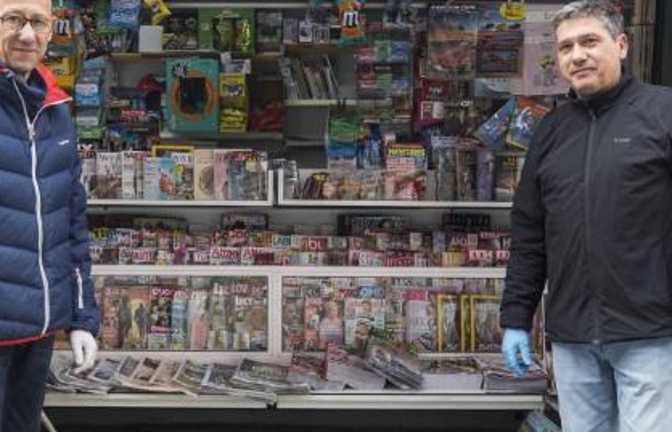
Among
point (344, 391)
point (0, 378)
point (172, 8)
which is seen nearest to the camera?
point (0, 378)

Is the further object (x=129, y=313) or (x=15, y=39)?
(x=129, y=313)

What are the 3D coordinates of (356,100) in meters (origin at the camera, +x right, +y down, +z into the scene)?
(0.10, -0.61, 5.23)

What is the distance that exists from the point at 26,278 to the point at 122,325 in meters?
1.96

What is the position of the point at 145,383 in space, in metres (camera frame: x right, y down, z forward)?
(-0.85, 0.74, 4.33)

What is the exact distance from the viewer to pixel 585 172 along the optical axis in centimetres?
310

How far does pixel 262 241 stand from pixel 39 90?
212 centimetres

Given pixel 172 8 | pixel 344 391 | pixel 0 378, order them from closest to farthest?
pixel 0 378 → pixel 344 391 → pixel 172 8

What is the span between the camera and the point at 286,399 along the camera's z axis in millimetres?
4292

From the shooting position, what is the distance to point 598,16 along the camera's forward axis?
309cm

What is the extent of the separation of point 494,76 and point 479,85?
87 millimetres

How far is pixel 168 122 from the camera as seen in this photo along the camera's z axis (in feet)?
17.0

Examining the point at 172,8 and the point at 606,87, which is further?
the point at 172,8

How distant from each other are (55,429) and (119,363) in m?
0.50

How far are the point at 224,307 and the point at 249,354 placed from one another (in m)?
0.26

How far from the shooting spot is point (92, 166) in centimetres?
483

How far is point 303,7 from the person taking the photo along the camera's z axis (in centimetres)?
518

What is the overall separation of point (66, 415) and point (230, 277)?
1.12 metres

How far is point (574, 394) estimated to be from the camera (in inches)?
127

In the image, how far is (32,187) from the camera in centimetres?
282

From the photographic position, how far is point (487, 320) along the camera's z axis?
189 inches

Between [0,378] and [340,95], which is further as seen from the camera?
[340,95]

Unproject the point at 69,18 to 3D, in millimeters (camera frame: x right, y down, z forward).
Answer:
(-1365, -1012, 5014)
